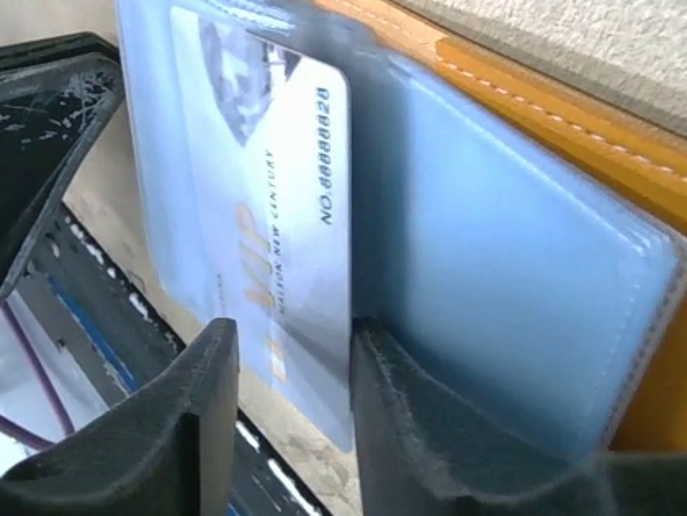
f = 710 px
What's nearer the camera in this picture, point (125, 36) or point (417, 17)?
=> point (417, 17)
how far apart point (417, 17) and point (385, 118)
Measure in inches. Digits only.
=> 0.7
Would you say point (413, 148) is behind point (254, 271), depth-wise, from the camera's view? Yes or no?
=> No
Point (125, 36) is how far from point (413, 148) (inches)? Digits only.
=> 3.3
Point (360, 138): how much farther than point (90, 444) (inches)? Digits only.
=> 1.8
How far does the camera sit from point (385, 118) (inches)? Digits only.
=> 4.6
